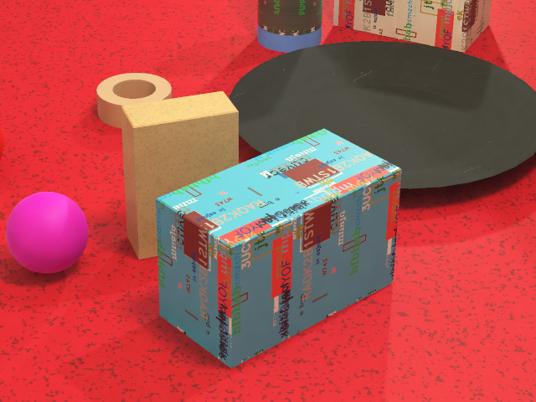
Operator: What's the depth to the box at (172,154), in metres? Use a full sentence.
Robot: The box at (172,154) lies at roughly 0.775 m from the camera.
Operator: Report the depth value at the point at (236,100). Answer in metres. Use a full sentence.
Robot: The point at (236,100) sits 0.952 m from the camera.
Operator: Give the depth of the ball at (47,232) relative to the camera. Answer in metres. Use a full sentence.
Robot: As far as I can tell, the ball at (47,232) is 0.761 m from the camera.
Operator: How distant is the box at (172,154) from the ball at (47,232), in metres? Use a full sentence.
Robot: The 3D distance between the ball at (47,232) and the box at (172,154) comes to 0.086 m.
